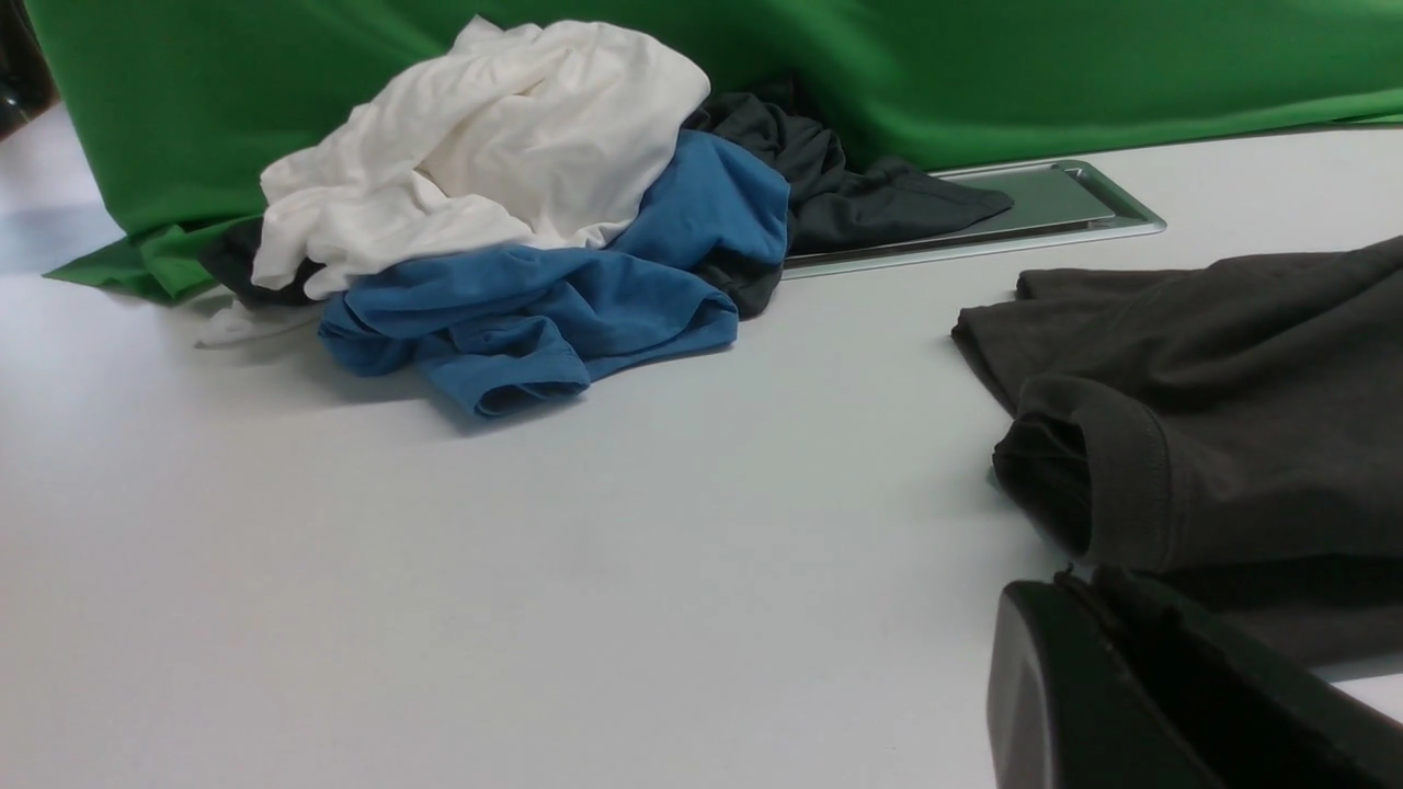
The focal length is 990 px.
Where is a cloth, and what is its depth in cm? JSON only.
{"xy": [519, 321], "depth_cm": 45.9}
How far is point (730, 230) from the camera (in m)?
0.504
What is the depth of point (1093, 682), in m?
0.094
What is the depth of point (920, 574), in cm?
34.2
